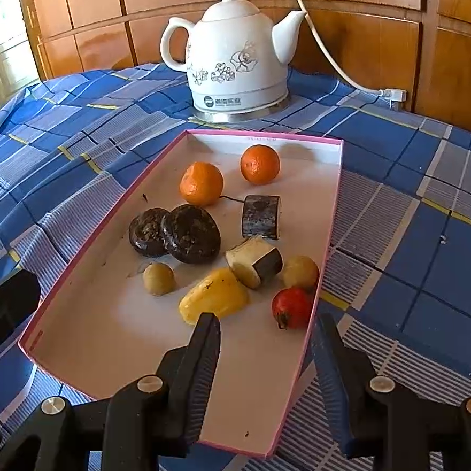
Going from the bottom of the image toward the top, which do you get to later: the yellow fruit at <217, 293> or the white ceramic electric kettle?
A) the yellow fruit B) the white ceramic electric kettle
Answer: B) the white ceramic electric kettle
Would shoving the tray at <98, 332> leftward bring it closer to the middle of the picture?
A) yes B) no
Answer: B) no
